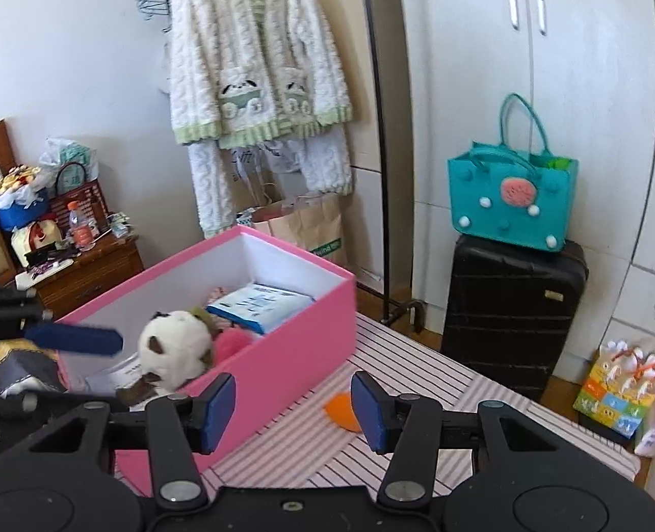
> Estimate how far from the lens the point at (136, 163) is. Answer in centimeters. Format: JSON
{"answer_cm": 145.1}
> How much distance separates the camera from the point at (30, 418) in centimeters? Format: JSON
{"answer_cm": 11.5}
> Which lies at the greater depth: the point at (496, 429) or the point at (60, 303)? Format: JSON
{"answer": "point at (60, 303)"}
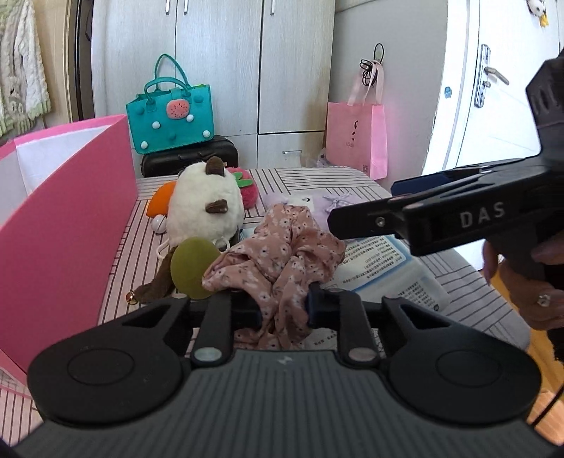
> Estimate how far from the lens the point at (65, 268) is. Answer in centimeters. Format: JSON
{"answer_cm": 11.9}
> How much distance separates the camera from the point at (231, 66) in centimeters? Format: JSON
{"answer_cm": 93.6}
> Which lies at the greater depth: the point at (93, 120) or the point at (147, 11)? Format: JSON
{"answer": "point at (147, 11)"}
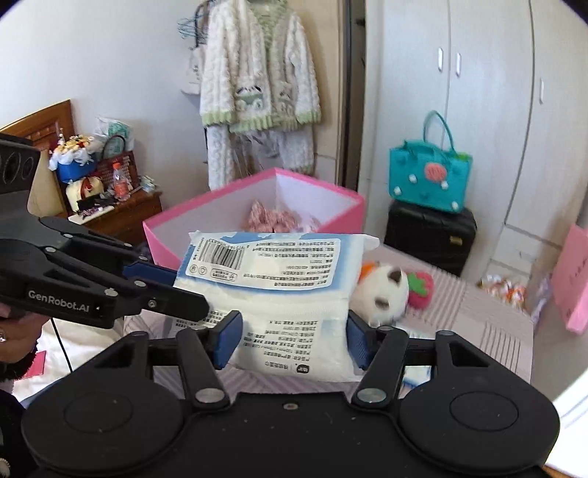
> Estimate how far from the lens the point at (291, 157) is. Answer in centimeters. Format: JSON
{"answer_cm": 138.8}
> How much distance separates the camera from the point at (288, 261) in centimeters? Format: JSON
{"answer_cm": 16.9}
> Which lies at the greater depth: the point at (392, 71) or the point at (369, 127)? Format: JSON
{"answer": "point at (369, 127)"}
